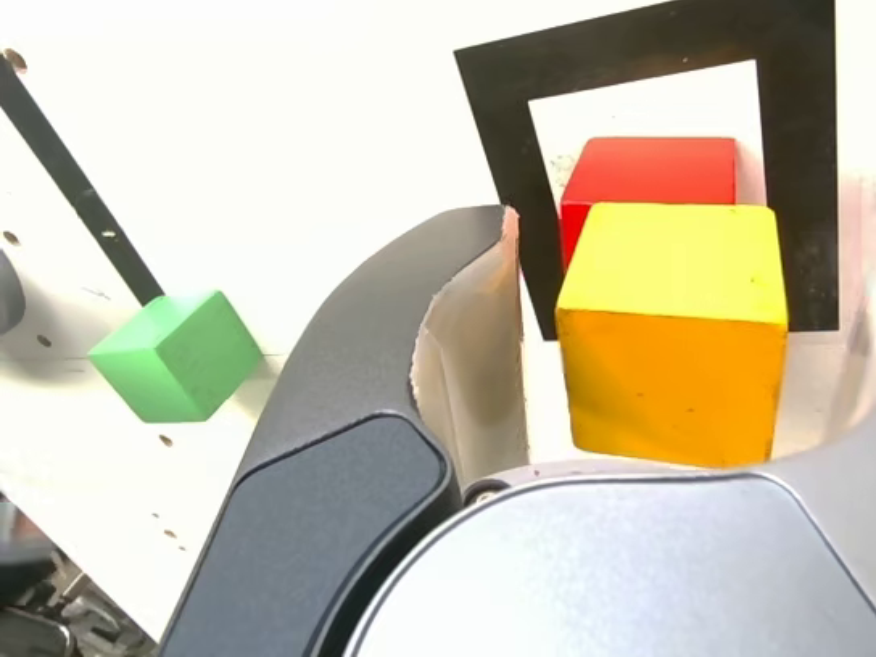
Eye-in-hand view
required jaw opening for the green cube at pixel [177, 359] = 0.055 m
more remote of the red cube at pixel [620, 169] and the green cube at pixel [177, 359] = the green cube
